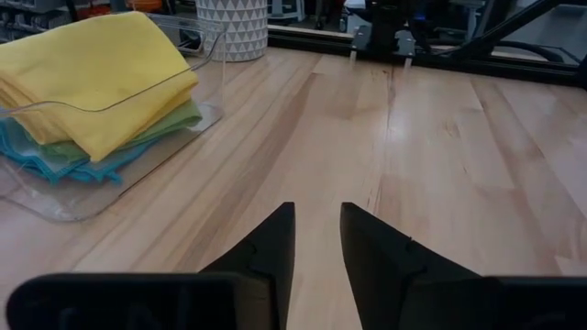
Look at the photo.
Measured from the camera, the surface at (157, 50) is 332 mm away.
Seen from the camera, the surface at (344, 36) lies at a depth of 647 mm.
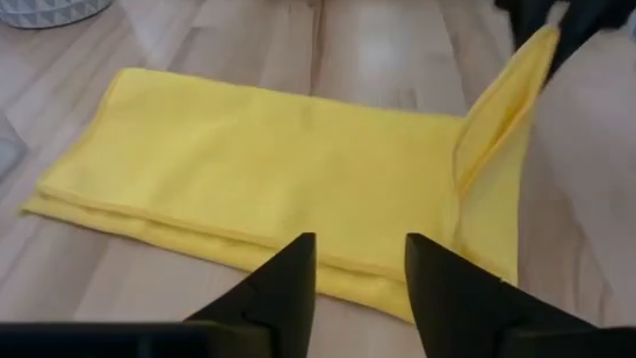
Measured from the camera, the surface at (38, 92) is 342 mm away.
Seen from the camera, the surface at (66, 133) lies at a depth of 305 mm.
